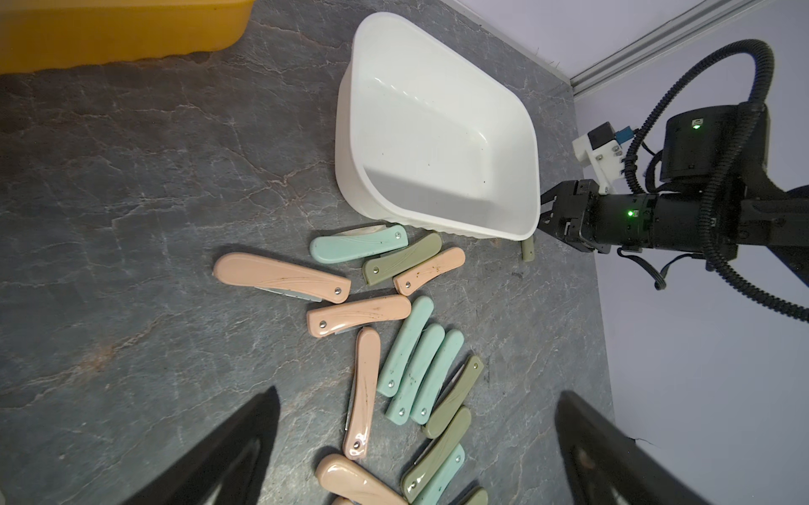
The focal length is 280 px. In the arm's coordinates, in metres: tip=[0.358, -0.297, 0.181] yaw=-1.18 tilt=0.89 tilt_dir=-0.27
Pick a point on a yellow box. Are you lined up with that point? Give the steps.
Yellow box: pixel (109, 35)
Spot straight below the gripper: (283, 352)
Gap right in the image ≈ -0.113 m
Gap up in the image ≈ 0.168 m
Image right, in the arm's axes = (cos(yaw), sin(yaw)) = (cos(-1.18), sin(-1.18)) = (0.381, -0.925)
Image up, in the arm's axes = (-sin(yaw), cos(yaw)) = (0.925, 0.381)
Move = gap right * image right + gap up * image up = -0.113 * (0.381, -0.925) + 0.168 * (0.925, 0.381) = (0.112, 0.169) m
Goal = tip + move = (0.358, -0.297) + (0.112, 0.169) = (0.470, -0.128) m
Distance to move = sqrt(0.112^2 + 0.169^2) = 0.203 m
Lined up (within 0.02 m)? 0.203 >= 0.02, so no
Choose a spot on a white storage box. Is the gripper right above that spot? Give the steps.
White storage box: pixel (350, 144)
Spot straight below the gripper: (283, 352)
Gap right in the image ≈ 0.017 m
Gap up in the image ≈ 0.139 m
Image right, in the arm's axes = (cos(yaw), sin(yaw)) = (cos(-1.18), sin(-1.18)) = (0.381, -0.925)
Image up, in the arm's axes = (-sin(yaw), cos(yaw)) = (0.925, 0.381)
Move = gap right * image right + gap up * image up = 0.017 * (0.381, -0.925) + 0.139 * (0.925, 0.381) = (0.135, 0.037) m
Goal = tip + move = (0.358, -0.297) + (0.135, 0.037) = (0.493, -0.260) m
Distance to move = sqrt(0.135^2 + 0.037^2) = 0.140 m
Lined up (within 0.02 m)? 0.140 >= 0.02, so no
